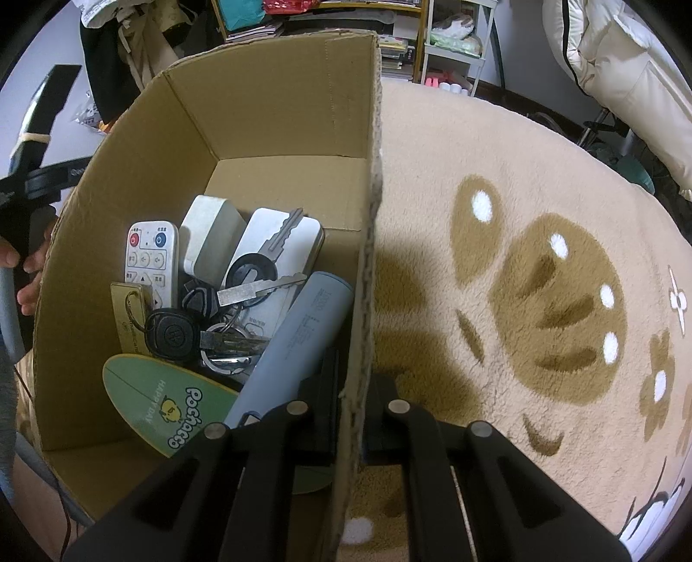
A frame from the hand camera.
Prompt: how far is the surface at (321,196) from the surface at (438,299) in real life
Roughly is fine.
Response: About 0.11 metres, straight-line.

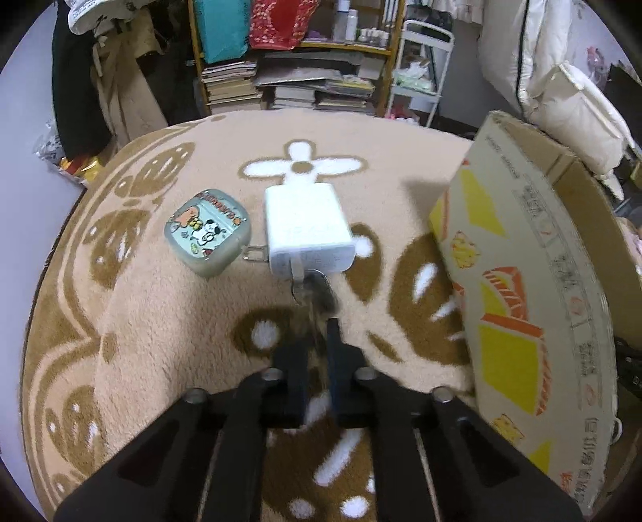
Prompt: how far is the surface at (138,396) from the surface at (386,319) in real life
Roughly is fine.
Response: About 0.18 metres, straight-line.

